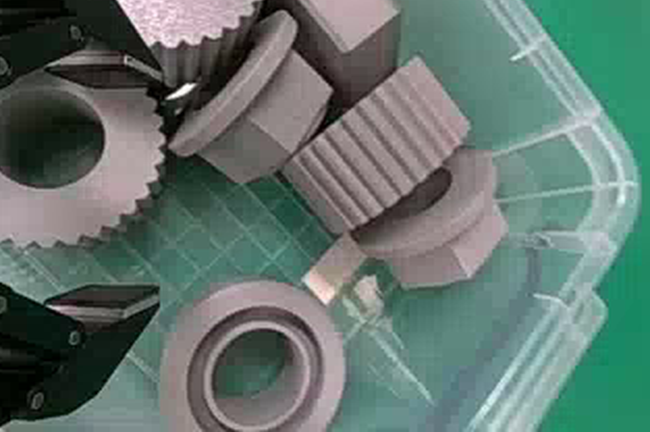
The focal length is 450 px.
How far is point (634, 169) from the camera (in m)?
0.234
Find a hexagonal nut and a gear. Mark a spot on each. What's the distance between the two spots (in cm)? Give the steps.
Hexagonal nut: at (252, 150), depth ≈ 23.2 cm
Gear: at (71, 138), depth ≈ 26.1 cm
Difference in the image plane ≈ 11.4 cm
Depth difference = 26.1 - 23.2 = 2.9 cm
Total distance = √(difference in the image plane² + depth difference²) = √(11.4² + 2.9²) = 11.8 cm
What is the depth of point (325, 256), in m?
0.311
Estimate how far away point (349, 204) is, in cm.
23.3
